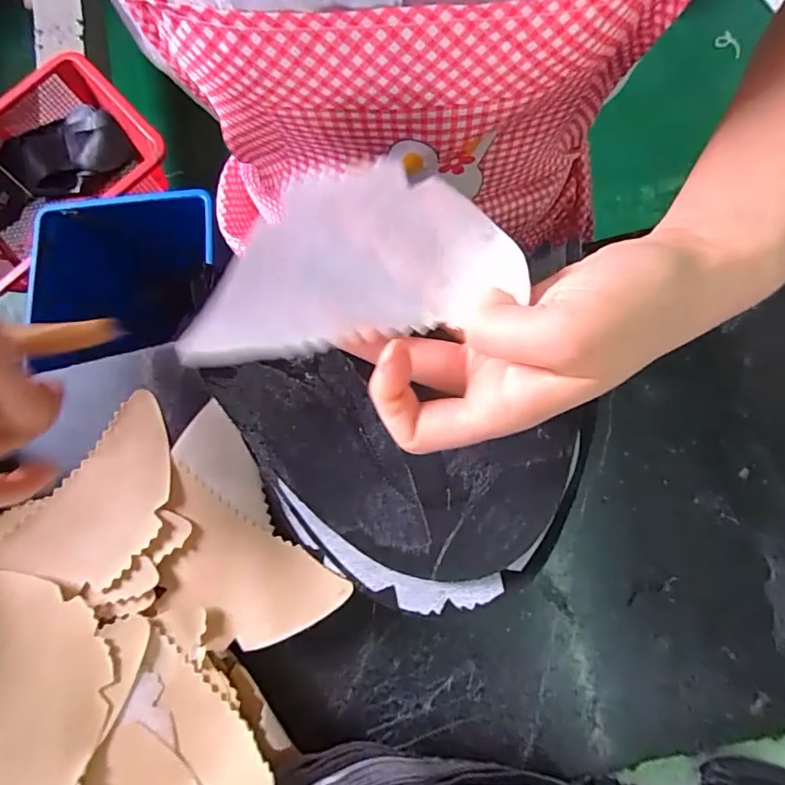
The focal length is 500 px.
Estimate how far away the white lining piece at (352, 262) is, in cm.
20.2
